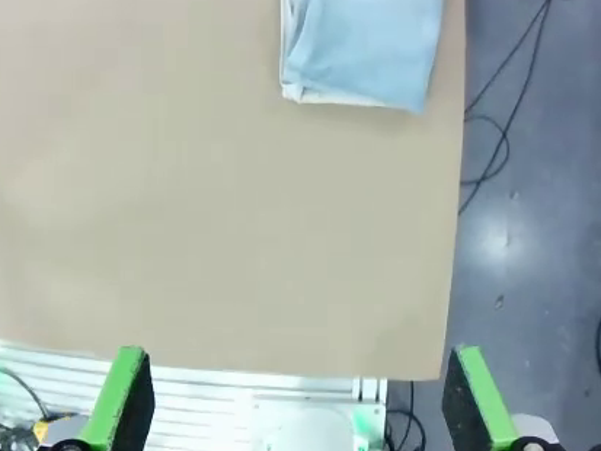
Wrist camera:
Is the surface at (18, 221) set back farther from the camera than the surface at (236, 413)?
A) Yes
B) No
B
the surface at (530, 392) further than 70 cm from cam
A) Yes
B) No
A
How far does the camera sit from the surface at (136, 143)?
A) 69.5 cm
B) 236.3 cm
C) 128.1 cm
A
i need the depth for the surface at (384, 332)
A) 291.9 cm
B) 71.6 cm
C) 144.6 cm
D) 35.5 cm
B
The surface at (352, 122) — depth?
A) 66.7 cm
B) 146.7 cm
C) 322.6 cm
A
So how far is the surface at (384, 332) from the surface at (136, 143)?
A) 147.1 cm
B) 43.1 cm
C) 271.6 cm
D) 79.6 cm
B
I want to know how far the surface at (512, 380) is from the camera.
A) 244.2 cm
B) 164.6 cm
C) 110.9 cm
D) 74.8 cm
B
